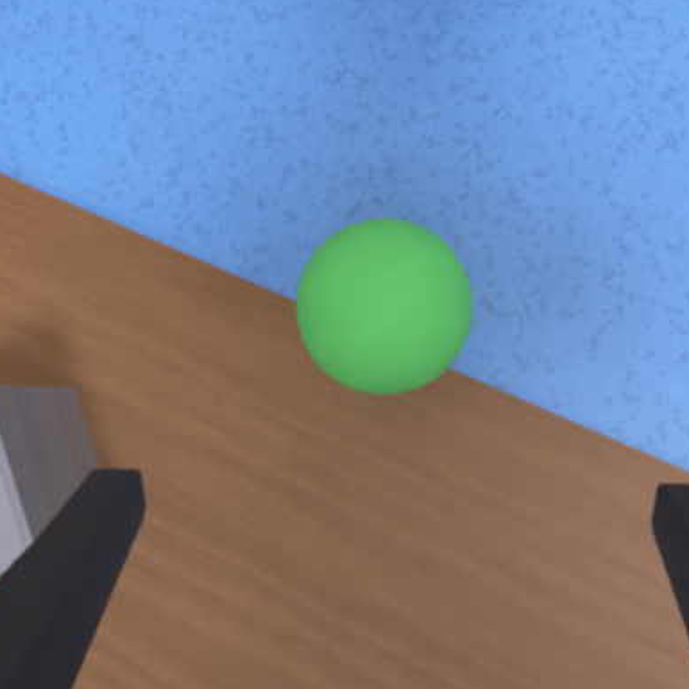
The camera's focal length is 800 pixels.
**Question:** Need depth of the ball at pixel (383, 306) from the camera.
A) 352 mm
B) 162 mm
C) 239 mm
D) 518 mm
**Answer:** B)

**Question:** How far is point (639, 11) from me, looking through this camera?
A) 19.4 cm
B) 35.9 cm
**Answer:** A)

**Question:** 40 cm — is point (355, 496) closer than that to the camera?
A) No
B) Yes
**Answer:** B)

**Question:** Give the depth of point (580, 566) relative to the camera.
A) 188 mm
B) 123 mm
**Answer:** A)

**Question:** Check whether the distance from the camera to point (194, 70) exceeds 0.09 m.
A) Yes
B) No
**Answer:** A)

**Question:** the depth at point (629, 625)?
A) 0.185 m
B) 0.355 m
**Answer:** A)

